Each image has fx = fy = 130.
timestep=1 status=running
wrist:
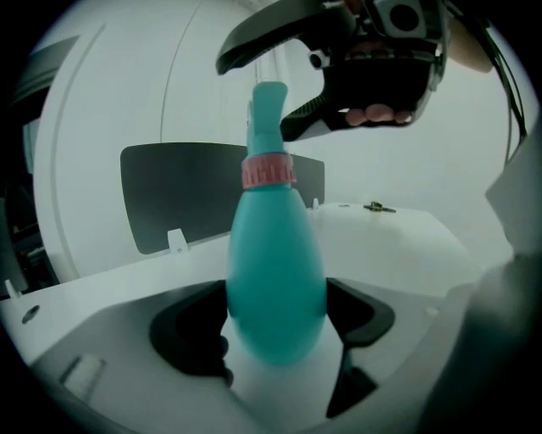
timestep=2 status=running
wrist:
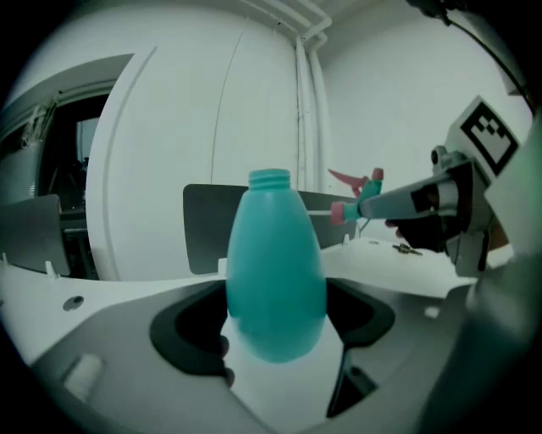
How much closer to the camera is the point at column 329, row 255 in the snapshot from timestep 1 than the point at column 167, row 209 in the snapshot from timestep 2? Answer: 0.193 m
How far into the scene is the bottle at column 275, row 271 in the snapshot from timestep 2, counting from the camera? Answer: 0.064 m
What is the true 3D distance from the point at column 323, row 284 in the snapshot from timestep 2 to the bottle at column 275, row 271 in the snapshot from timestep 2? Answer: 0.042 m
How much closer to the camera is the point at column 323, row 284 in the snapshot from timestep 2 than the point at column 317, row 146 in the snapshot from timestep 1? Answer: 0.715 m
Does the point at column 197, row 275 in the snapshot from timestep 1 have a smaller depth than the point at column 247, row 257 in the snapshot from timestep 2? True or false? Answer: false
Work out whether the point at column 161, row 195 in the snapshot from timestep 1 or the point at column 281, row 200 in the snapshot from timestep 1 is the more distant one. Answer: the point at column 161, row 195 in the snapshot from timestep 1
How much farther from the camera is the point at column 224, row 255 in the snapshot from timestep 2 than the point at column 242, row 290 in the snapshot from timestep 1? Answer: 0.252 m
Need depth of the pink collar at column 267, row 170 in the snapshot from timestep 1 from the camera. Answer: 0.070 m
